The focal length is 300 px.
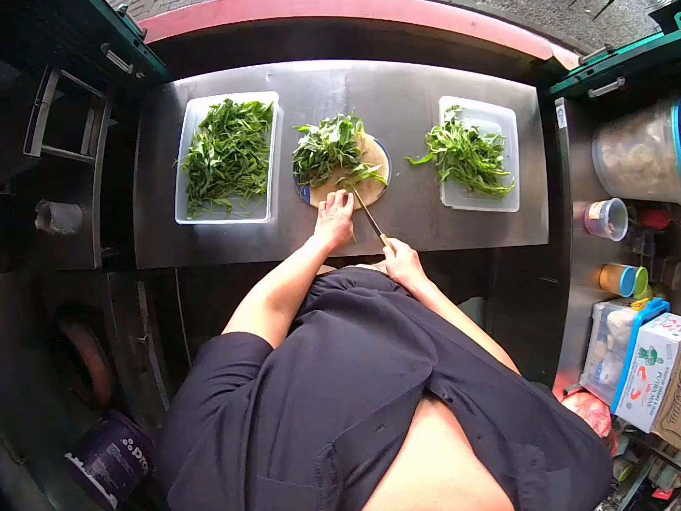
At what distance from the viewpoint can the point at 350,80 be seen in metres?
0.77

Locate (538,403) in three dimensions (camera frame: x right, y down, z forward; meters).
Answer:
(0.194, 0.154, 0.224)

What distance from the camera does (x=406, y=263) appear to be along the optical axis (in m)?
0.62

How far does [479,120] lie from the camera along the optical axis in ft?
2.56

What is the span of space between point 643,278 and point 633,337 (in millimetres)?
332

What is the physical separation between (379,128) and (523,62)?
0.85 meters

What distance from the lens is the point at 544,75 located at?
0.93 m

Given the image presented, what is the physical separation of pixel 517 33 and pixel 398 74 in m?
0.55

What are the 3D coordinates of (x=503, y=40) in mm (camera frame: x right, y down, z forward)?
(554, -803, 752)

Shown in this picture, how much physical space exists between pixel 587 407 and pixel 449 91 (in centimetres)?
133.8

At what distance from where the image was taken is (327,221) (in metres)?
0.71

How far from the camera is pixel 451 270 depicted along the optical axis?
1.58 meters

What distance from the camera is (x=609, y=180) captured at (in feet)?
2.39

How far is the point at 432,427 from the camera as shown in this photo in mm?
198

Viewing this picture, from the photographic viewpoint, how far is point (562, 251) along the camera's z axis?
882 millimetres

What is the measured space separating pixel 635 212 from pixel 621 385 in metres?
0.71

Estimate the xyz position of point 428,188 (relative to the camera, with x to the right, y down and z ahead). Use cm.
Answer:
(25.1, -19.6, 82.0)

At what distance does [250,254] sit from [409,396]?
2.523 feet
